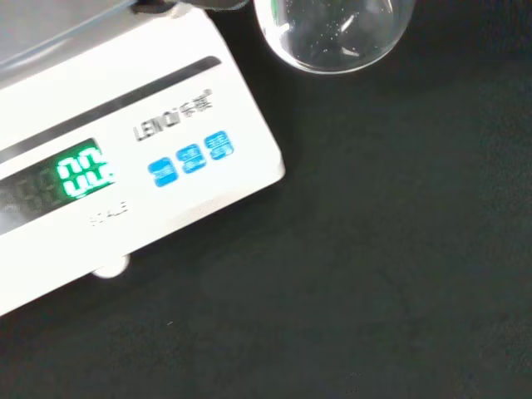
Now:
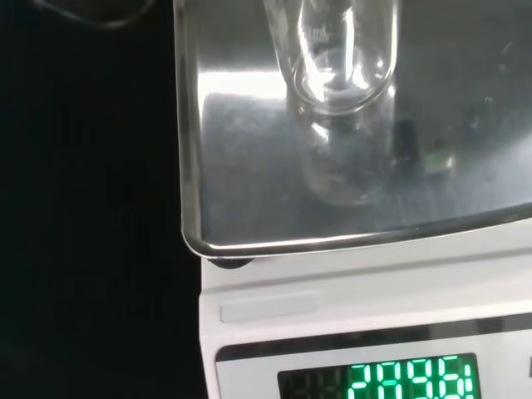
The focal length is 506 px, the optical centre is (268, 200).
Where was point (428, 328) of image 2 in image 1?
[56, 130]
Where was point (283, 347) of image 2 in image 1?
out of view
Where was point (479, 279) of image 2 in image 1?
[86, 87]
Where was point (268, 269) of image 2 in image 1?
out of view
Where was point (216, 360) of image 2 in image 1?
out of view
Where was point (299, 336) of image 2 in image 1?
out of view
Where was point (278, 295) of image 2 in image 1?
out of view
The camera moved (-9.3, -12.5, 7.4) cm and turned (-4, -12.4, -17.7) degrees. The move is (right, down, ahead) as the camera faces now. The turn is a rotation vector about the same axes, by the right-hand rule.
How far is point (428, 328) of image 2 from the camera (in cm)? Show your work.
In image 1: (56, 130)
Lens distortion: small
With the camera's turn undone = (56, 130) rotated by (4, 12.4, 17.7) degrees = (206, 57)
Disparity in y = 57 - 328 = -271 px
Pixels from centre = 57 - 200 = -143 px
Depth = (focal length × move down - pixels from centre × move ahead) / disparity = (506 × (-12.5) - (-143) × 7.4) / (-271) = (-6325 - (-1058.2)) / (-271) = -5266.8 / (-271) = 19.4 cm
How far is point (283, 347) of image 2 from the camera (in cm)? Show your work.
In image 1: out of view, so can't triangulate
Depth by eye ≈ 20.5 cm
